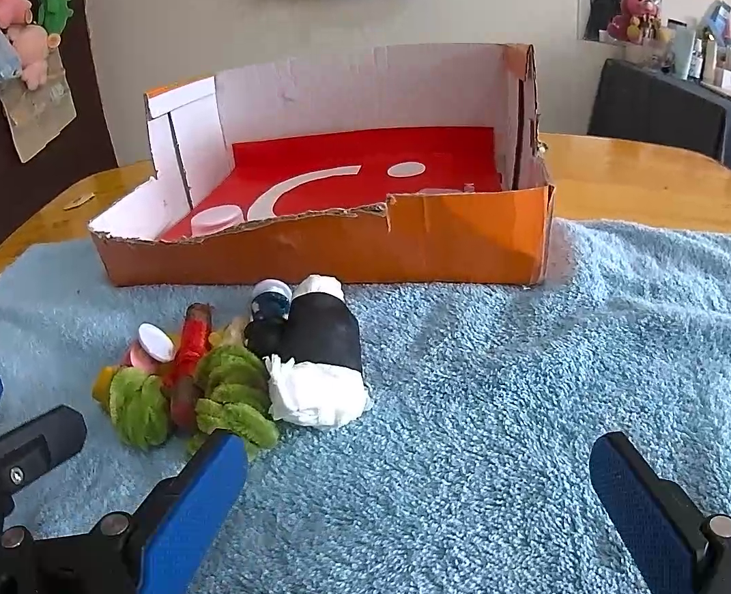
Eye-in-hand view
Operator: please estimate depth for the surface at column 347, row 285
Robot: Looks like 22.2 cm.
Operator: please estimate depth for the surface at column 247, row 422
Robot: Looks like 13.3 cm.
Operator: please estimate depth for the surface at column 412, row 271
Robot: Looks like 20.9 cm.
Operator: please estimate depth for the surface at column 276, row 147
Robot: Looks like 39.0 cm.
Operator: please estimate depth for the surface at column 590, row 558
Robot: Looks like 9.6 cm.
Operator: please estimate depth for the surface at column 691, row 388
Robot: Looks like 13.5 cm.
